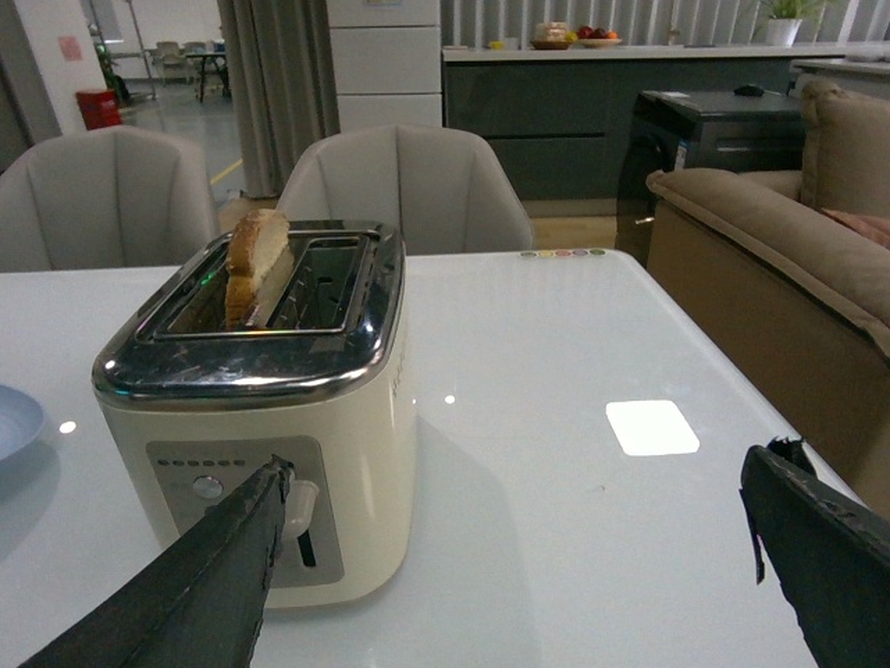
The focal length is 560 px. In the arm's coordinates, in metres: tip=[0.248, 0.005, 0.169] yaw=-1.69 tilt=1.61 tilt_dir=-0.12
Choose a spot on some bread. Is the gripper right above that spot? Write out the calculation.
Bread: pixel (260, 258)
Where the gripper would land: below the image
Offset right in the image: about -0.125 m
Offset up in the image: about 0.248 m
Image right, in the arm's axes = (cos(yaw), sin(yaw)) = (cos(-1.69), sin(-1.69)) = (-0.119, -0.993)
Image up, in the arm's axes = (-sin(yaw), cos(yaw)) = (0.993, -0.119)
Move = offset right * image right + offset up * image up = -0.125 * (-0.119, -0.993) + 0.248 * (0.993, -0.119) = (0.261, 0.095) m
Goal = tip + move = (0.248, 0.005) + (0.261, 0.095) = (0.509, 0.100) m
Length of the move = sqrt(0.261^2 + 0.095^2) = 0.278 m
Lined up (within 0.02 m)? 0.278 >= 0.02, so no
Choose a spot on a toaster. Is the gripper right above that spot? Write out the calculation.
Toaster: pixel (308, 386)
Where the gripper would land: below the image
Offset right in the image: about -0.072 m
Offset up in the image: about 0.132 m
Image right, in the arm's axes = (cos(yaw), sin(yaw)) = (cos(-1.69), sin(-1.69)) = (-0.119, -0.993)
Image up, in the arm's axes = (-sin(yaw), cos(yaw)) = (0.993, -0.119)
Move = offset right * image right + offset up * image up = -0.072 * (-0.119, -0.993) + 0.132 * (0.993, -0.119) = (0.140, 0.056) m
Goal = tip + move = (0.248, 0.005) + (0.140, 0.056) = (0.388, 0.061) m
Length of the move = sqrt(0.140^2 + 0.056^2) = 0.151 m
Lined up (within 0.02 m)? 0.151 >= 0.02, so no
